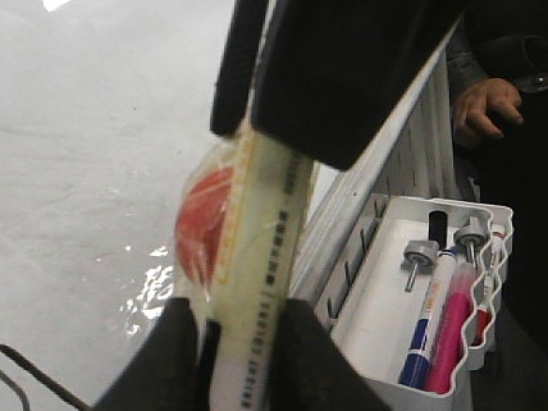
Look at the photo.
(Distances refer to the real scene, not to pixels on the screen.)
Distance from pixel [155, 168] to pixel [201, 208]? Just about 13.7 centimetres.
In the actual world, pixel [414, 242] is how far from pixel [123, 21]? Straight line: 31.2 centimetres.
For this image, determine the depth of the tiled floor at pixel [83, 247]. I don't see a tiled floor.
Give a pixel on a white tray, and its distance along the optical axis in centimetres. [392, 391], 41.6 centimetres
